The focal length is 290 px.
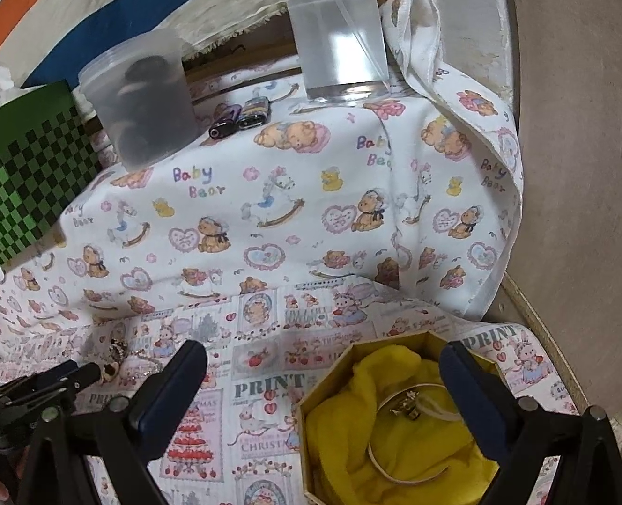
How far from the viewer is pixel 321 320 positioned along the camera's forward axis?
0.750 ft

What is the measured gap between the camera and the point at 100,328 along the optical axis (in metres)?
0.267

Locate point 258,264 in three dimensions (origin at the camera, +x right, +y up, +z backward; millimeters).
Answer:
(-46, -10, -250)

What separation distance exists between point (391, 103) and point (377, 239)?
11.5cm

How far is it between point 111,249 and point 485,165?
33.5 cm

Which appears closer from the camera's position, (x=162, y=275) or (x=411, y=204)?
(x=411, y=204)

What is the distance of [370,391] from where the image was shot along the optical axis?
147 mm

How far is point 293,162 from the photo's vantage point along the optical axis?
186 millimetres

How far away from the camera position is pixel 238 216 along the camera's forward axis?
0.208 m

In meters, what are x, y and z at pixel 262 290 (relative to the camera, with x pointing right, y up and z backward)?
(-0.045, -0.035, -0.263)

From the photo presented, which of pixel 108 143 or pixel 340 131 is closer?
pixel 340 131

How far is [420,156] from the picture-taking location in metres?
0.187

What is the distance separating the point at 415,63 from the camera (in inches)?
6.38

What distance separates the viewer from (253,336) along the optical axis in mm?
223

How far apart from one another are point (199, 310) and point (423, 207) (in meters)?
0.225

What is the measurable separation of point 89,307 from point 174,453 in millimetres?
208

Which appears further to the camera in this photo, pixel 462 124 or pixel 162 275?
pixel 162 275

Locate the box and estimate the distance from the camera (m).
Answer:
(326,395), 0.151 m
